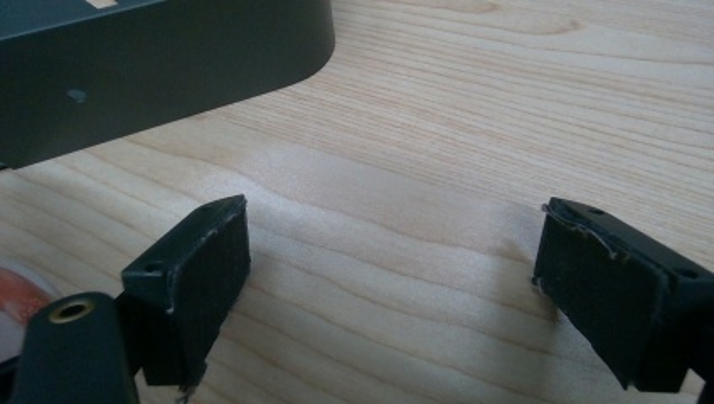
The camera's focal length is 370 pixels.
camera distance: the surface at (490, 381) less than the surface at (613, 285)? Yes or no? no
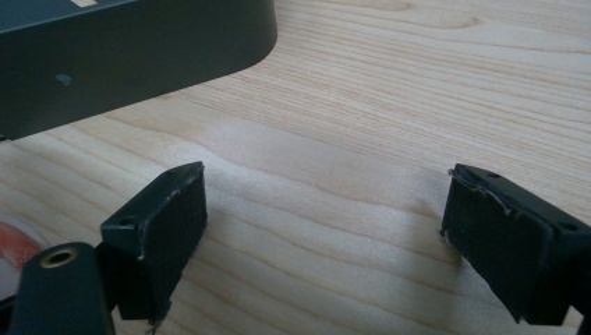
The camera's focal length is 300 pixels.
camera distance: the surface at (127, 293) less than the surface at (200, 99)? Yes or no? yes
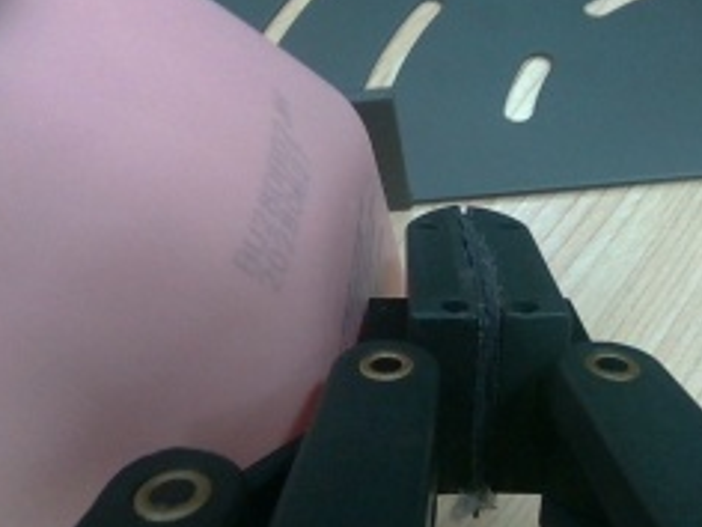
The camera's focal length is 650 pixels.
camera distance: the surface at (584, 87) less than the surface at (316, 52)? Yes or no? yes
